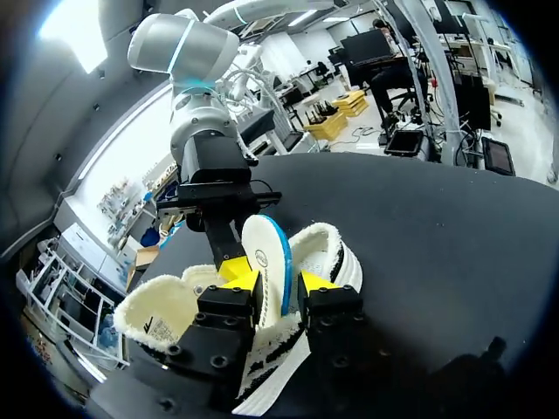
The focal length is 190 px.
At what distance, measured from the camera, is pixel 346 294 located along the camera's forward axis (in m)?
0.078

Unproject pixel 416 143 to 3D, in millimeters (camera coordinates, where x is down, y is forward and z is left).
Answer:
(-334, 769, -734)

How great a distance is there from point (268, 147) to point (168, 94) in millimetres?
3482

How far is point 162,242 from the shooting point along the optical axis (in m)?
1.087

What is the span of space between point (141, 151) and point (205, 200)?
183.14 inches

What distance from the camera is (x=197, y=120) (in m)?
0.188

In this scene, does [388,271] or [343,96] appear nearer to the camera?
[388,271]

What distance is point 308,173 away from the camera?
1.058ft

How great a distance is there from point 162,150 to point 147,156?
42.5cm

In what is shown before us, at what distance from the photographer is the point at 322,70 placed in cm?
486.0

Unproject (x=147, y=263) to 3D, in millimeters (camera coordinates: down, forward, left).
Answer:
(393, 955, 902)

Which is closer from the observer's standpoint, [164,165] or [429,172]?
[429,172]

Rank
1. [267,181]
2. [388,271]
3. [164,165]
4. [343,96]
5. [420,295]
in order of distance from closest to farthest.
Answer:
[420,295] < [388,271] < [267,181] < [343,96] < [164,165]

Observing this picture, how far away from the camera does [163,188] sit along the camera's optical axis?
138.38 inches

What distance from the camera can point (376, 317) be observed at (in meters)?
0.116

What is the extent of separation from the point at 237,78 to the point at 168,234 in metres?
1.203

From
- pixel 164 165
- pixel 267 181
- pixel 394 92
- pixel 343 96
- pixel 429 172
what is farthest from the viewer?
pixel 164 165

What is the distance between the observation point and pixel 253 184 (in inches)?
16.54

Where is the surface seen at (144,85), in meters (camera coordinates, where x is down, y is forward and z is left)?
(-2.724, 2.666, 3.132)

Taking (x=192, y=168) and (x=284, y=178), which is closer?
(x=192, y=168)

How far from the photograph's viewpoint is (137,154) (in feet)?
10.604

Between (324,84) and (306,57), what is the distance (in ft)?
4.028

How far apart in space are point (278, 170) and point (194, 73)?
10.44 inches
